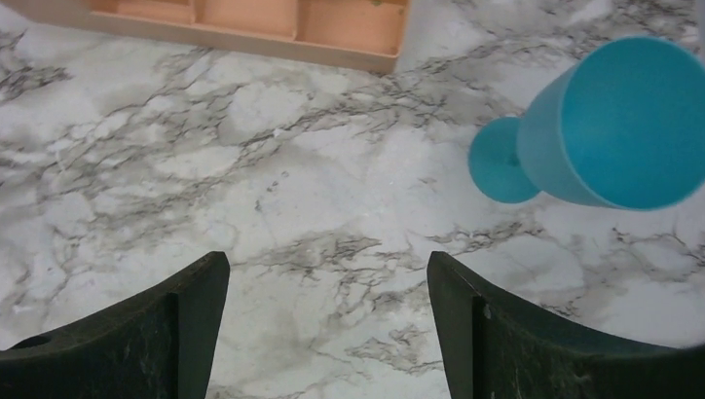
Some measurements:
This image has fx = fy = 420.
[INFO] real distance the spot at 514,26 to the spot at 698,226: 23.9 cm
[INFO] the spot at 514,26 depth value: 37.3 cm
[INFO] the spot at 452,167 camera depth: 37.0 cm
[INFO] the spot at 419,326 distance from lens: 36.7 cm
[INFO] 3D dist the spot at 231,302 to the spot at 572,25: 38.4 cm
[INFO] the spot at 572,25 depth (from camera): 37.4 cm
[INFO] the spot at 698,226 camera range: 37.3 cm
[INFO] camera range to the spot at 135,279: 36.4 cm
